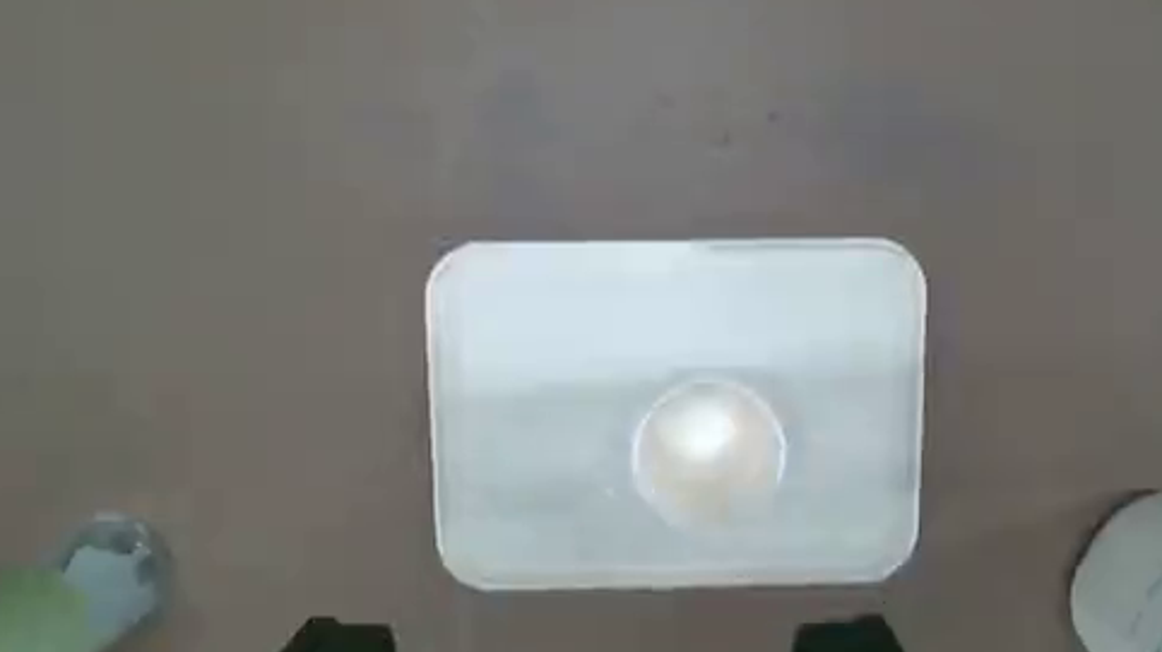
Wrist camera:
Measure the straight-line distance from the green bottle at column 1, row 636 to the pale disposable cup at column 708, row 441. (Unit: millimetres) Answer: About 390 millimetres.
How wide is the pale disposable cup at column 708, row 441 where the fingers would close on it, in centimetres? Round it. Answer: About 9 centimetres.
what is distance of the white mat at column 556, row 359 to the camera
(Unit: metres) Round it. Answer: About 0.58 metres.
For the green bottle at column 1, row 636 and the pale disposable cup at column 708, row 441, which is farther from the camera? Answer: The pale disposable cup.
